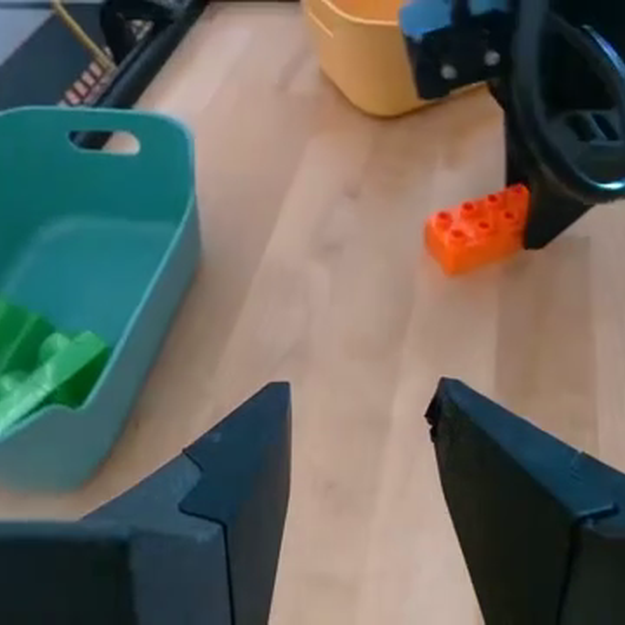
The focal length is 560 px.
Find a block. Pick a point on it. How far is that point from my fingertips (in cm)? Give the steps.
Where the fingertips would meet: pixel (362, 416), depth ≈ 11.0 cm
Block: pixel (476, 226), depth ≈ 31.1 cm
Ahead = object depth - fingertip depth = 31.1 - 11.0 = 20.1 cm
Right of the fingertips ≈ 8.2 cm
Down from the fingertips ≈ -7.0 cm
Total distance = √(ahead² + right² + down²) = √(20.1² + 8.2² + (-7.0)²) = 22.8 cm
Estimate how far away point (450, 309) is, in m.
0.31
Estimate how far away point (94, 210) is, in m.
0.36
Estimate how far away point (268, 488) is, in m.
0.08
